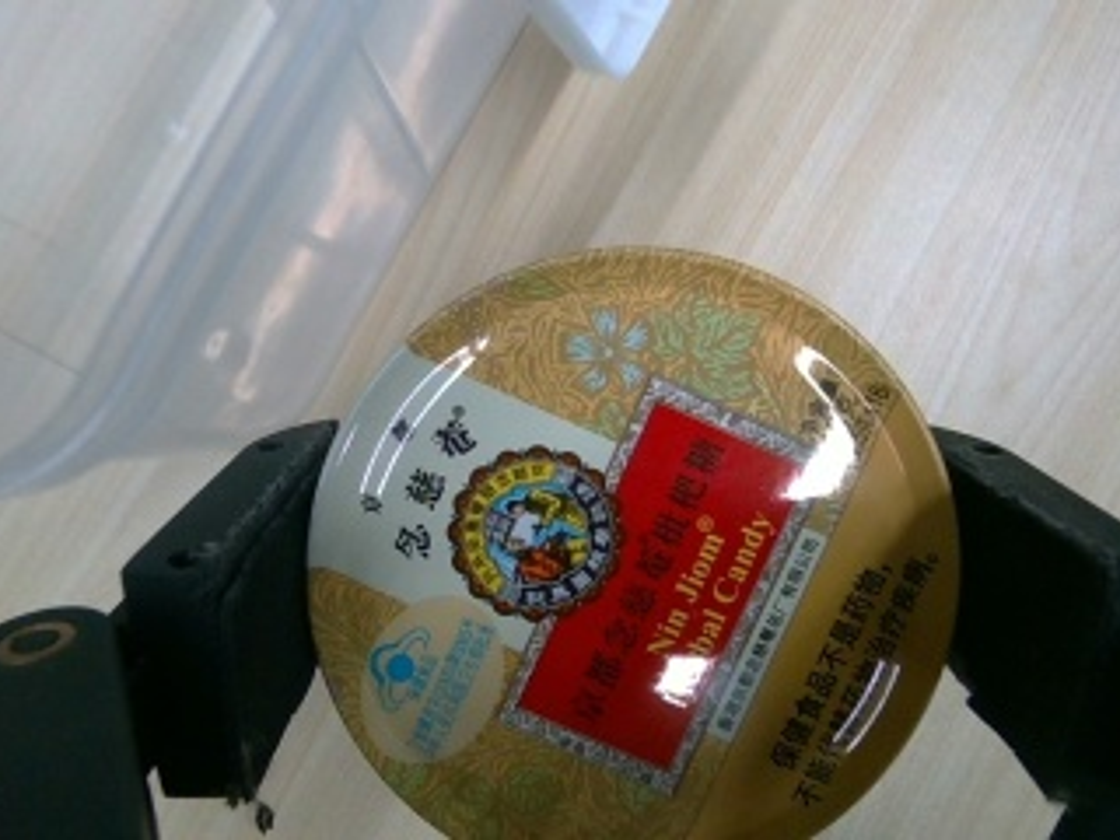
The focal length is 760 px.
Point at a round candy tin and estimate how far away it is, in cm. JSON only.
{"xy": [635, 547], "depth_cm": 7.8}
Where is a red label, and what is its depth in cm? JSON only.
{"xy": [635, 649], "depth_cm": 7.8}
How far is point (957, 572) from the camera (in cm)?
7.8
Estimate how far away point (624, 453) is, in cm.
7.7
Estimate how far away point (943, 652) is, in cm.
7.8
